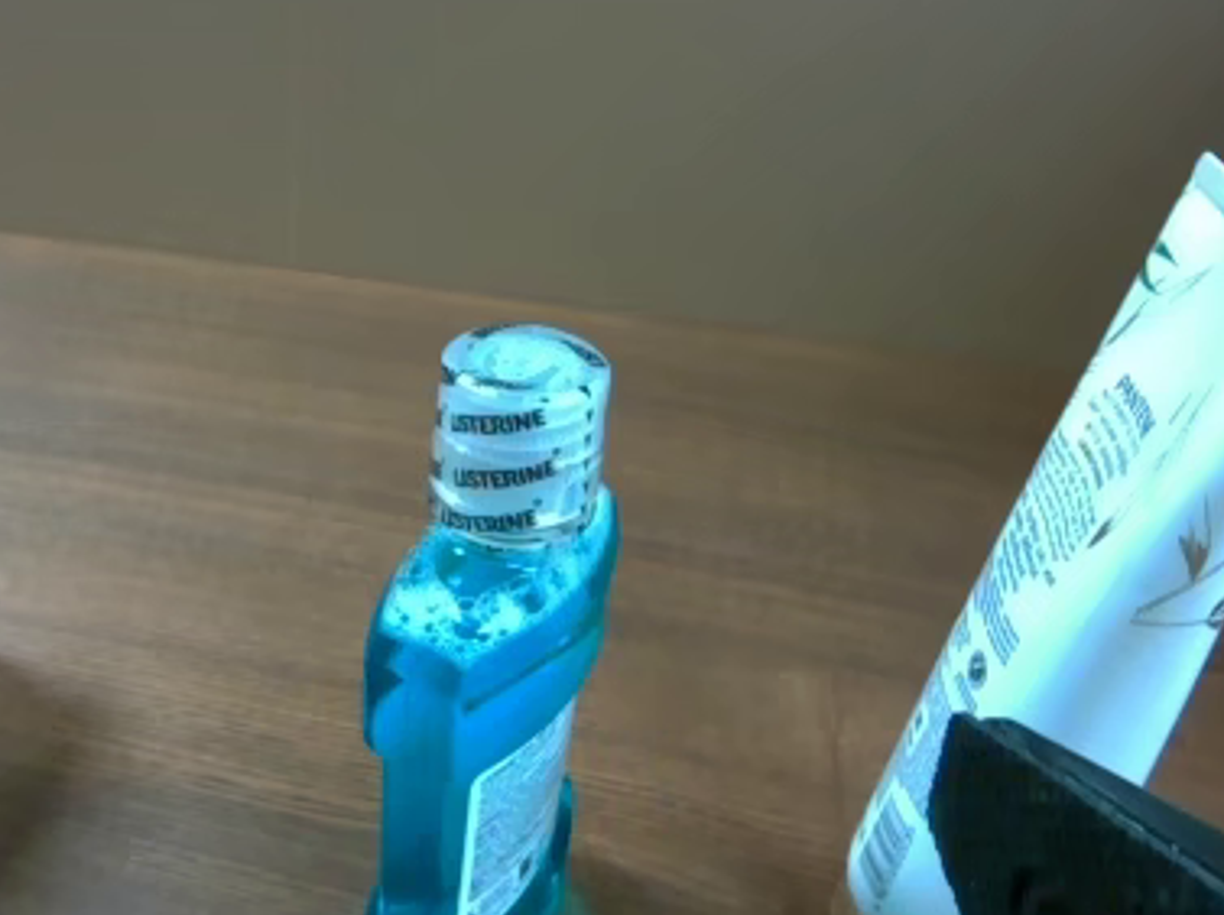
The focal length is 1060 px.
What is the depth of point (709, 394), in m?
0.552
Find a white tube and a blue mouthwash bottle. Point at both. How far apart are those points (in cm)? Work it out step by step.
White tube: at (1134, 530), depth ≈ 18.4 cm
Blue mouthwash bottle: at (485, 637), depth ≈ 18.6 cm
Difference across the image ≈ 11.6 cm
Depth difference = 18.6 - 18.4 = 0.2 cm
Distance = sqrt(difference across the image^2 + depth difference^2) = sqrt(11.6^2 + 0.2^2) = 11.6 cm
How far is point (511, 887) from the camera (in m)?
0.231
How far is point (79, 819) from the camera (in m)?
0.302
